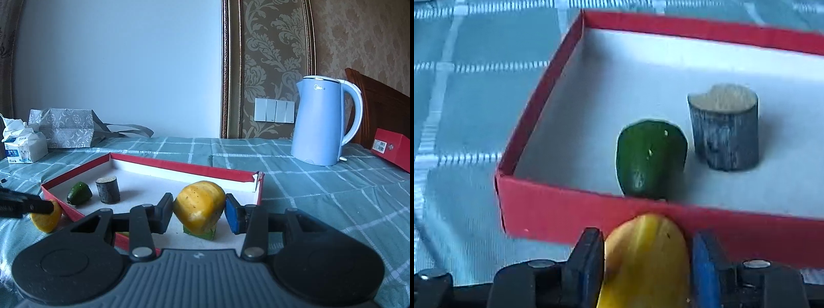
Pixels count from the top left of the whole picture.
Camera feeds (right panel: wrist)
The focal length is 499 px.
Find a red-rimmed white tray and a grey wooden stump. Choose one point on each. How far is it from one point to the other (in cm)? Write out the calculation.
Red-rimmed white tray: pixel (562, 190), depth ~ 18.5 cm
Grey wooden stump: pixel (724, 128), depth ~ 24.1 cm
Difference in the image plane ~ 7.3 cm
Depth difference = 24.1 - 18.5 = 5.6 cm
Straight-line distance = sqrt(difference in the image plane**2 + depth difference**2) = sqrt(7.3**2 + 5.6**2) = 9.2 cm
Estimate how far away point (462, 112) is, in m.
0.285
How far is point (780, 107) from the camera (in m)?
0.313
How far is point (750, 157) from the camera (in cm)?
25.2
